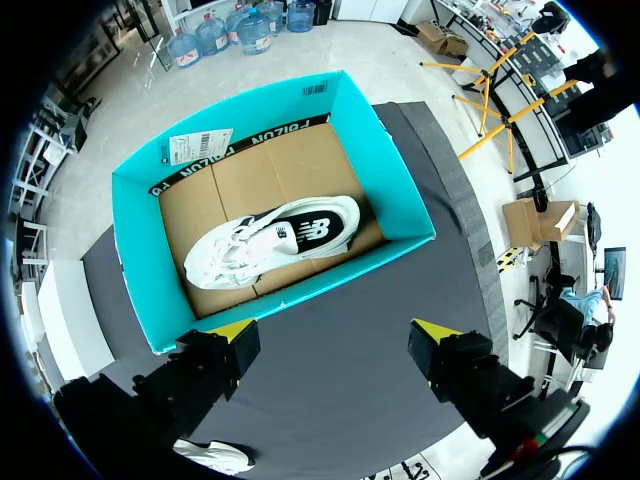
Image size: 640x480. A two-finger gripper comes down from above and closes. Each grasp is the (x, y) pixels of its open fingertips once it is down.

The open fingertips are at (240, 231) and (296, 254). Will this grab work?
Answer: No

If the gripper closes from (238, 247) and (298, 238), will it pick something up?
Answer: No

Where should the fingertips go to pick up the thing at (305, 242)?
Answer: [[259, 213], [277, 272]]

